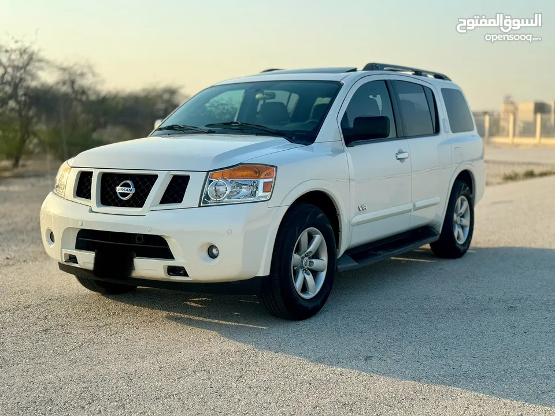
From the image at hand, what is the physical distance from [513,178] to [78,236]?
15.8 metres

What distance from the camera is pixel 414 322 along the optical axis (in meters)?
5.00

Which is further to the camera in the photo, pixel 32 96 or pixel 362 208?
pixel 32 96

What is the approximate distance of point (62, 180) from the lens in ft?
17.1

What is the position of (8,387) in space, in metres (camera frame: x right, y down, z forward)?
(-1.47, 0.98, 3.75)

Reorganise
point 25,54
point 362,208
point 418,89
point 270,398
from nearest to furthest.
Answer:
1. point 270,398
2. point 362,208
3. point 418,89
4. point 25,54

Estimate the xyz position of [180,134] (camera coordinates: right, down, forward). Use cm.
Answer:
(-83, -63, 584)

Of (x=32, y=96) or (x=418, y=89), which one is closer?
(x=418, y=89)

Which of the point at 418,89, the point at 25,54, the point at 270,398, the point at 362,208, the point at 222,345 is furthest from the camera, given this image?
the point at 25,54

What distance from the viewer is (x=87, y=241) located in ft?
16.1

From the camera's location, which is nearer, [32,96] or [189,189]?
[189,189]

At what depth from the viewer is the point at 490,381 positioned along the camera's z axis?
3826 mm

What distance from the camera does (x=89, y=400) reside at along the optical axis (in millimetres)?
3568

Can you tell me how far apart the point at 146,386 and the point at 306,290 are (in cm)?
170

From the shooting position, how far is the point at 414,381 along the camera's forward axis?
3.83 m

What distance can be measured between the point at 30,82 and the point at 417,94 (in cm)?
1727

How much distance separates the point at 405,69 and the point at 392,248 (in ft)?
6.45

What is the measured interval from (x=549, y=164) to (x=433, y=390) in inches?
912

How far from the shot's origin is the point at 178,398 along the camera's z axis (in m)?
3.58

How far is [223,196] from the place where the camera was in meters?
4.55

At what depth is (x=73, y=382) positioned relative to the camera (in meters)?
3.82

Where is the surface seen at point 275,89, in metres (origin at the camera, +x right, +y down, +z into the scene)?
(-0.02, -1.06, 6.09)

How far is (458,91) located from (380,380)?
16.4ft
